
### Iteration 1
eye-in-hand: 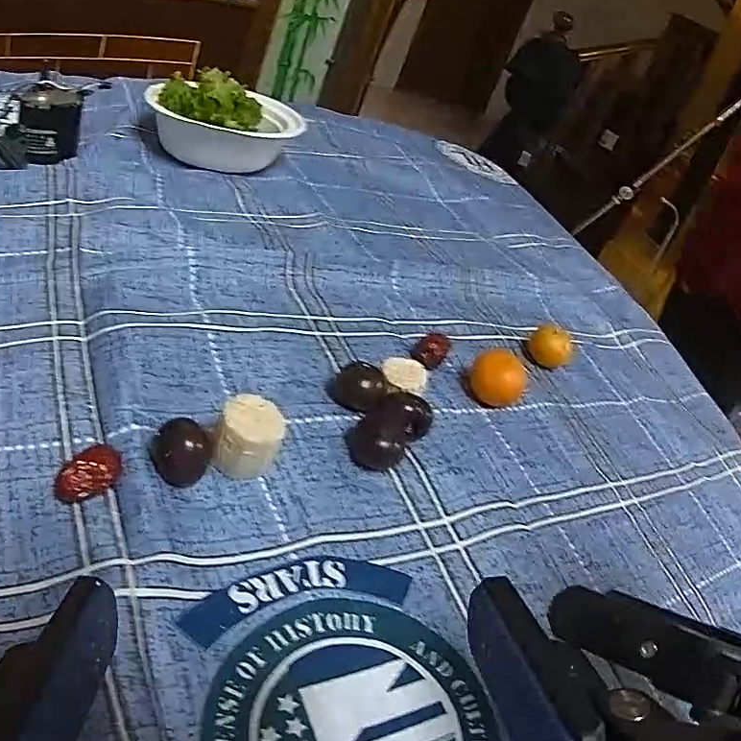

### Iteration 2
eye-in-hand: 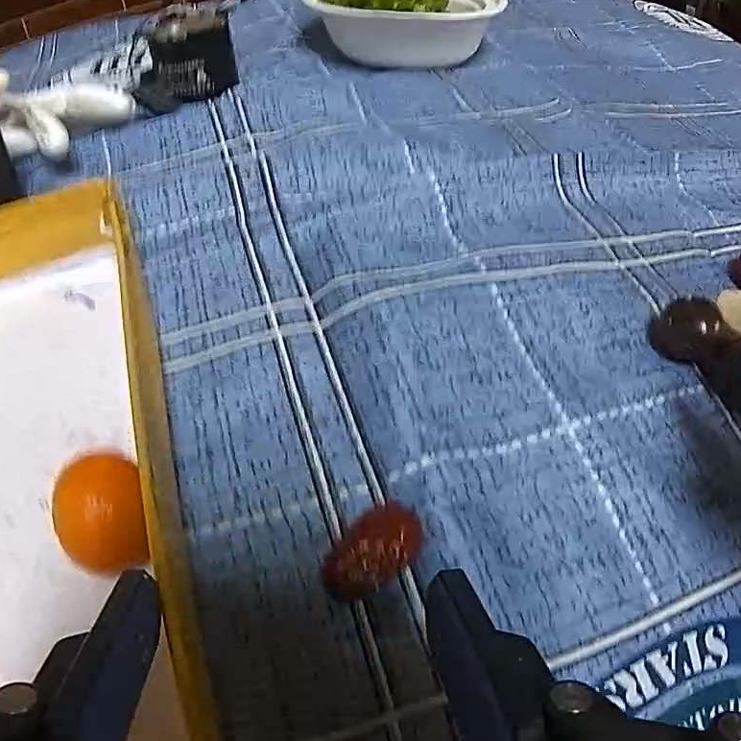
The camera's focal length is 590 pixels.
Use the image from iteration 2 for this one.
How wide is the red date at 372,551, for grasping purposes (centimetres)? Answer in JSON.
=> {"answer_cm": 1.9}
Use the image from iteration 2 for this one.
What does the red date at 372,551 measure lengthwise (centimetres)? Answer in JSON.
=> {"answer_cm": 3.2}
